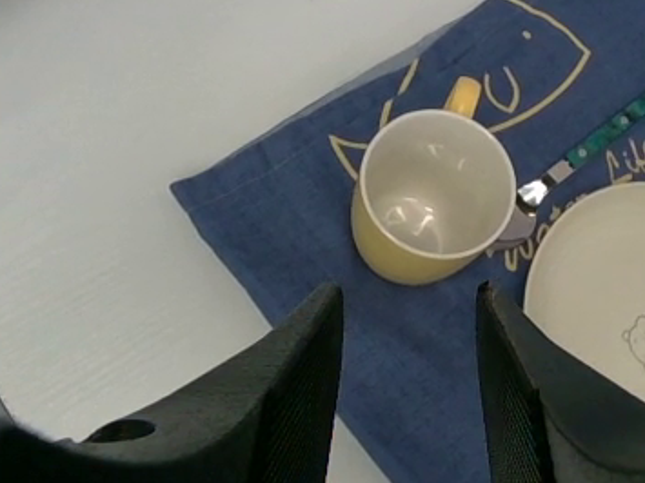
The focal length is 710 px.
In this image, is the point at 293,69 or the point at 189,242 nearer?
the point at 189,242

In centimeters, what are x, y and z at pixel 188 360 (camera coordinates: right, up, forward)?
(-7.5, -6.7, 42.1)

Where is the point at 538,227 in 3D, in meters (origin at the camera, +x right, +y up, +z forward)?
(0.142, 0.009, 0.455)

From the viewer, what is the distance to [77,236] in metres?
0.44

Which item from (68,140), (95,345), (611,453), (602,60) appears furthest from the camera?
(602,60)

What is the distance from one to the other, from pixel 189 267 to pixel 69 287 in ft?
0.22

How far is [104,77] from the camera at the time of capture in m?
0.47

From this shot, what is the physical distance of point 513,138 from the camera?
1.554 ft

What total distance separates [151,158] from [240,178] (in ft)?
0.19

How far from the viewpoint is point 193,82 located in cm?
47.4

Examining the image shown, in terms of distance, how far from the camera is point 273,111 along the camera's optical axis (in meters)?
0.47

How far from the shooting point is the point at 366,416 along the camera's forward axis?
406 millimetres

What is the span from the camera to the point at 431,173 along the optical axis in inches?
16.06

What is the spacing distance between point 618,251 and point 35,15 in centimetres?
41.2

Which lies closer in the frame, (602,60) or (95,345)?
(95,345)

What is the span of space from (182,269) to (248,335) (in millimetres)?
55

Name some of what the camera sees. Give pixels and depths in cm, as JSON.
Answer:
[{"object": "spoon", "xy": [600, 135], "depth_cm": 47.3}]

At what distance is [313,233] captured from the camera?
0.44 meters
